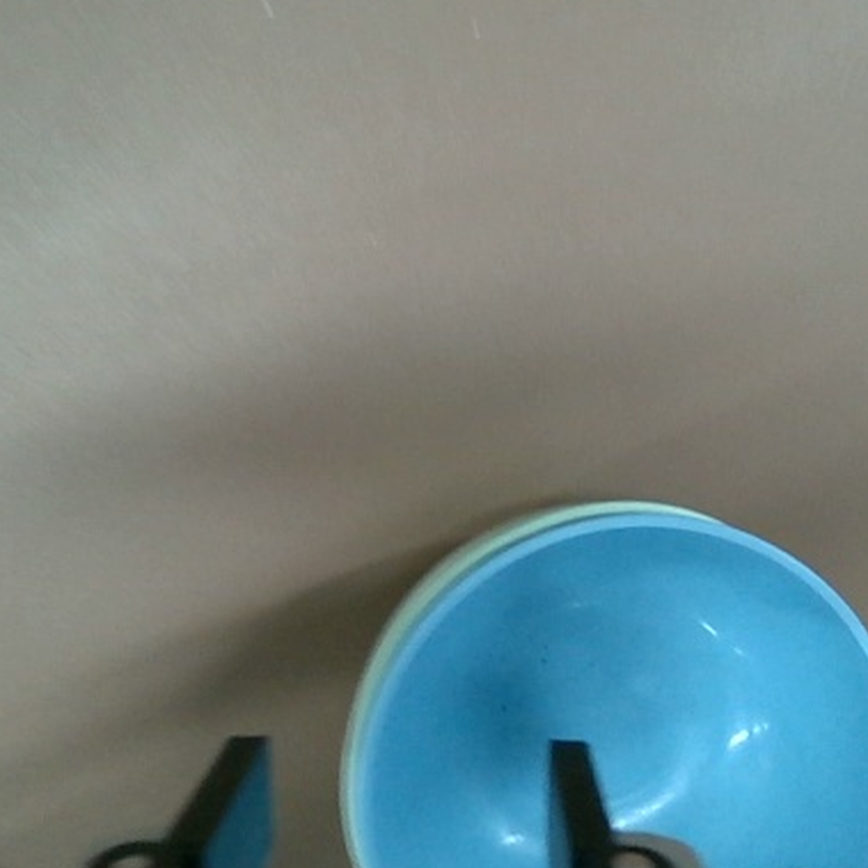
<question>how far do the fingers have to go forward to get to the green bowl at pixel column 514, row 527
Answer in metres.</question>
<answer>Around 0.073m.</answer>
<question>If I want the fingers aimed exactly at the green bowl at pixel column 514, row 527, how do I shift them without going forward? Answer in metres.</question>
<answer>Right by 0.024m; up by 0.036m.</answer>
